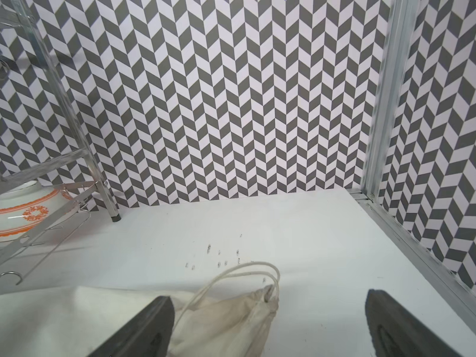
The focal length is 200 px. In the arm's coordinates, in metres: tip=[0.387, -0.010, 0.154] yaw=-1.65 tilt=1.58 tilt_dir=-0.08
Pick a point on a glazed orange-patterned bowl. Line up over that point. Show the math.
Glazed orange-patterned bowl: pixel (22, 207)
Going straight down, the gripper lands: below the picture
Error right in the picture ≈ -0.373 m
Error up in the picture ≈ 0.201 m
Picture right, in the arm's axes = (cos(yaw), sin(yaw)) = (cos(-1.65), sin(-1.65)) = (-0.079, -0.997)
Picture up, in the arm's axes = (-sin(yaw), cos(yaw)) = (0.997, -0.079)
Move = error right × picture right + error up × picture up = -0.373 × (-0.079, -0.997) + 0.201 × (0.997, -0.079) = (0.230, 0.356) m
Goal = tip + move = (0.387, -0.010) + (0.230, 0.356) = (0.617, 0.346) m
Distance to move = √(0.230² + 0.356²) = 0.424 m
Lined up already (within 0.02 m)? 0.424 ≥ 0.02, so no
